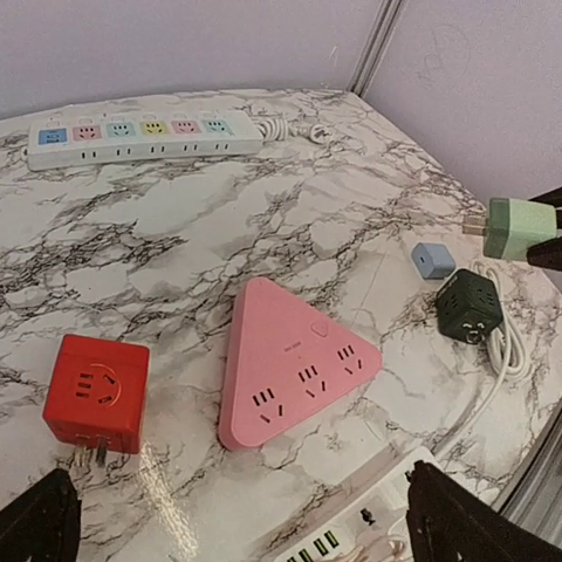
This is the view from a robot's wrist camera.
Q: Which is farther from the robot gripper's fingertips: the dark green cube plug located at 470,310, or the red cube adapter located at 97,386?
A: the dark green cube plug
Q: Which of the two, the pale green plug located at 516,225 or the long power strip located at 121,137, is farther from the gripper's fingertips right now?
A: the long power strip
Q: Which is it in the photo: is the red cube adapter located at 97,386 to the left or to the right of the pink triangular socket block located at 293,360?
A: left
